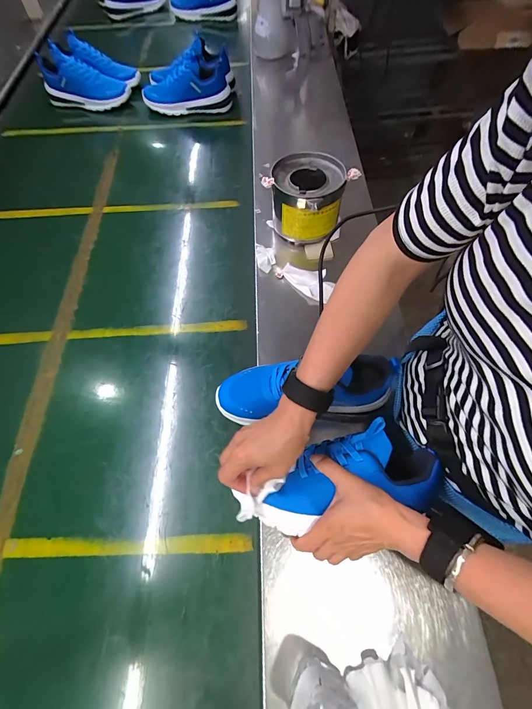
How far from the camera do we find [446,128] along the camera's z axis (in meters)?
1.588

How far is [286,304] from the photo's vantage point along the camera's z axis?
0.627 metres

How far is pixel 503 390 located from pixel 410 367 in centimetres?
19.7

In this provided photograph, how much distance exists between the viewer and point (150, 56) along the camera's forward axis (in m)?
1.201

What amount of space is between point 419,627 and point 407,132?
1.935 meters

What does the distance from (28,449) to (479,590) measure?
2.011 ft

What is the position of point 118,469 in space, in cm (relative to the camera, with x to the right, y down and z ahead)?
(-22.7, 17.7, 50.4)

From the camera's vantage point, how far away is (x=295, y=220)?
0.622 metres

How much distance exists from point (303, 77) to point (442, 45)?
65.6cm

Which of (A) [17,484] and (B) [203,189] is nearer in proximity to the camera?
(A) [17,484]

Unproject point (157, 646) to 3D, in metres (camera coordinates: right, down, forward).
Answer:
(-0.137, 0.372, 0.416)

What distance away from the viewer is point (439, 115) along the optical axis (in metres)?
1.514

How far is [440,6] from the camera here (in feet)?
3.769

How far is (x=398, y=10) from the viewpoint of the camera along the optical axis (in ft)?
3.751

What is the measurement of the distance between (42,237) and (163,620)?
813 millimetres

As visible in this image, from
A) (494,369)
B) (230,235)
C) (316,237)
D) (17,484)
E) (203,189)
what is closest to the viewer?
(494,369)

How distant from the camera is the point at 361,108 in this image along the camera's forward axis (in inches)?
55.49

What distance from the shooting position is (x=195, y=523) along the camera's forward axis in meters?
0.473

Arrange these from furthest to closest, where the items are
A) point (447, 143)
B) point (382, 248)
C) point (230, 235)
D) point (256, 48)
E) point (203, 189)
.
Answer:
1. point (447, 143)
2. point (256, 48)
3. point (203, 189)
4. point (230, 235)
5. point (382, 248)

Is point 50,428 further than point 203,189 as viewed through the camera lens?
No

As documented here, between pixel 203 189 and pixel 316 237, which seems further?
pixel 203 189

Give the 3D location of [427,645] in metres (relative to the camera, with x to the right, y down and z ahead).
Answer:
(0.203, 0.367, 0.412)

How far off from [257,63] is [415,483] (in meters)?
1.271
